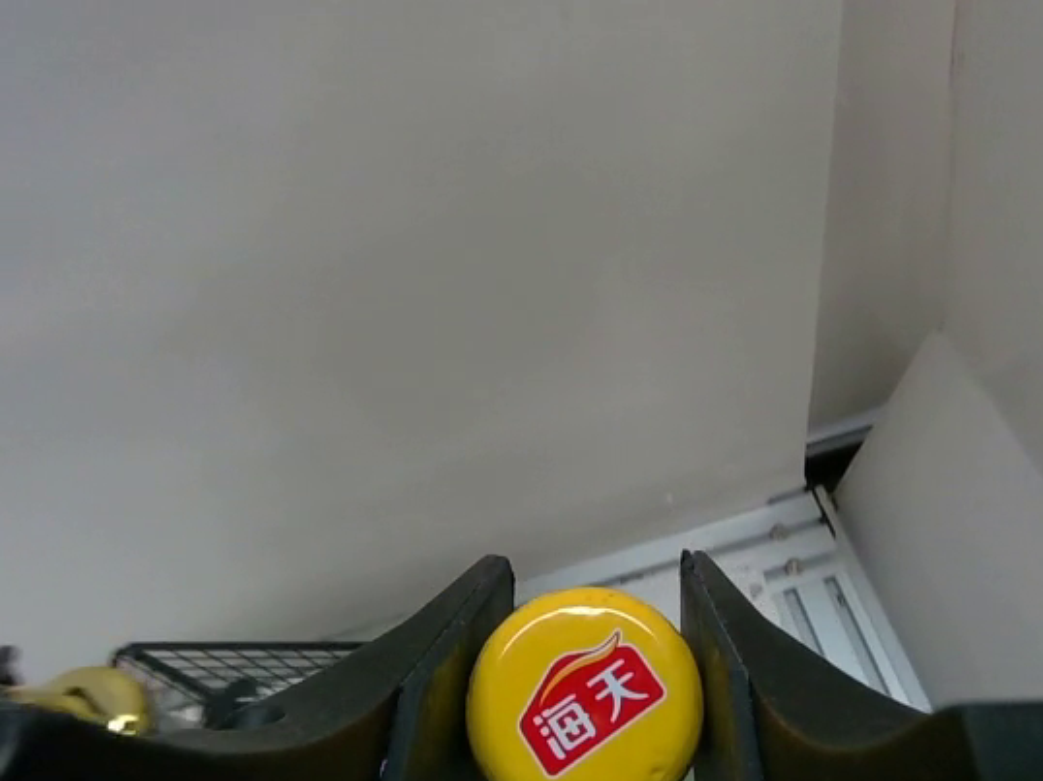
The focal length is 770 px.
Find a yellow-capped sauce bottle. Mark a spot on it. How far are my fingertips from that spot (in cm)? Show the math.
Where the fingertips would meet: pixel (597, 570), depth ~ 14.9 cm
Yellow-capped sauce bottle: pixel (584, 687), depth ~ 9.8 cm
Forward = object depth - fingertip depth = 9.8 - 14.9 = -5.1 cm
Right of the fingertips ~ 0.0 cm
Down from the fingertips ~ 0.9 cm
Straight-line distance = sqrt(forward**2 + right**2 + down**2) = sqrt((-5.1)**2 + 0.0**2 + 0.9**2) = 5.2 cm
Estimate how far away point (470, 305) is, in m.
0.371
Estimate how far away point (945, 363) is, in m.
0.465
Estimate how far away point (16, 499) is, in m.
0.388
